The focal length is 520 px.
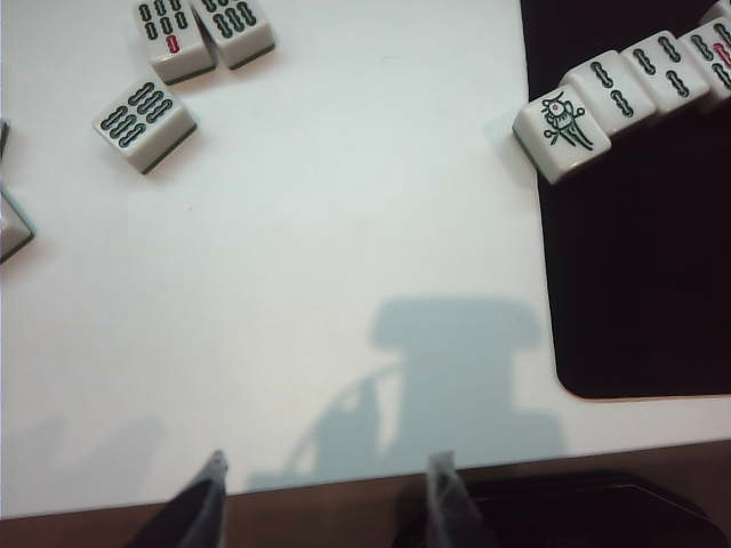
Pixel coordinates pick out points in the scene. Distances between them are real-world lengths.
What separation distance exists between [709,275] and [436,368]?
156 millimetres

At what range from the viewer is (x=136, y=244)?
291 millimetres

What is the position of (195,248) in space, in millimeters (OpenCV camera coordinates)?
(-100, -15, 291)

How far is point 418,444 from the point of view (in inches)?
10.48

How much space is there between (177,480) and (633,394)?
0.777ft

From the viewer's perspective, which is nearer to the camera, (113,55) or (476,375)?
(476,375)

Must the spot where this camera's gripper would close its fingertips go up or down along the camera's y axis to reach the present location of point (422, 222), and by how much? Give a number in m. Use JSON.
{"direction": "up", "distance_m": 0.068}

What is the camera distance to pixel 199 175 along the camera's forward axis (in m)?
0.300

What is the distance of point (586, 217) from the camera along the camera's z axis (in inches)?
11.38

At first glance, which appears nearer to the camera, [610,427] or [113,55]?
[610,427]

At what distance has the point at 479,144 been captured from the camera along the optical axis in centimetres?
30.2

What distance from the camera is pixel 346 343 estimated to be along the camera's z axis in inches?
10.94

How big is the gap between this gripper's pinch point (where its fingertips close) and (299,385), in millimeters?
182

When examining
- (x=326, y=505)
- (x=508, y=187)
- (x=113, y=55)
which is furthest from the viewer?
(x=113, y=55)

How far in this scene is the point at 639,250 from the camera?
0.285m

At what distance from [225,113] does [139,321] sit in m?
0.130

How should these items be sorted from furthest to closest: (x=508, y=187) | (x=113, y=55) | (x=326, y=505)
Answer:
(x=113, y=55), (x=508, y=187), (x=326, y=505)

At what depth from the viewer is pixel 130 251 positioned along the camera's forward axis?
291mm

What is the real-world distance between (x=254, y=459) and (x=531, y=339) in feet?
0.517

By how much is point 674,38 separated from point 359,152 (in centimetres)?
18.5

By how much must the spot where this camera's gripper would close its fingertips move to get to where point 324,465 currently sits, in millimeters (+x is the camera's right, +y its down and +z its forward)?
(-16, 59, 170)

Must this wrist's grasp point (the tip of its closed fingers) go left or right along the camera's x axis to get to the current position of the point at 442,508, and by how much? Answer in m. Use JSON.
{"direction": "right", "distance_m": 0.020}

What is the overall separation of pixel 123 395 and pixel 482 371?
18.9 cm

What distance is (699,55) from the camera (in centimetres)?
28.5

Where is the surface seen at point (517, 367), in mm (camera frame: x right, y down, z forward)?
(75, 48, 274)

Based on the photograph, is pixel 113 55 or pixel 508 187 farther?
pixel 113 55

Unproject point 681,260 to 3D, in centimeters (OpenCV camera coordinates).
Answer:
(16.6, -0.8, 28.3)
